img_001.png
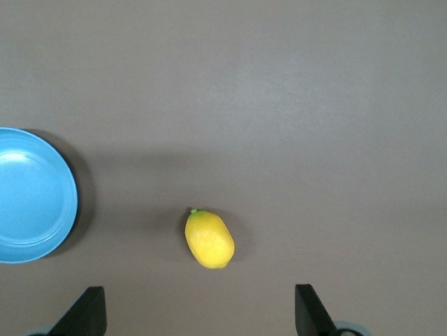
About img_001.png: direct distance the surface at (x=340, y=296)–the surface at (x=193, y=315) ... 0.24 m.
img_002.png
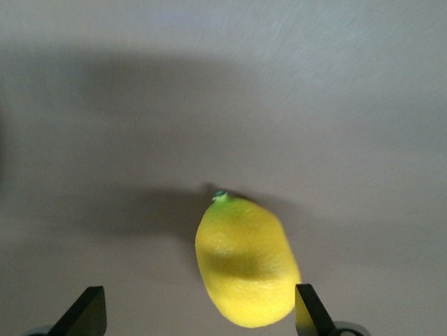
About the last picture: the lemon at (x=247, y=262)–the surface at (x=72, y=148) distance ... 0.14 m.
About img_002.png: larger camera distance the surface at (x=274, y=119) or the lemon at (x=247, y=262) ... The surface at (x=274, y=119).
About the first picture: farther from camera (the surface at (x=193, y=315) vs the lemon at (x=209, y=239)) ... The surface at (x=193, y=315).
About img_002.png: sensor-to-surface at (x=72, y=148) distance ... 0.21 m.
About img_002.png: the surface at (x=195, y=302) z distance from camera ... 0.25 m.
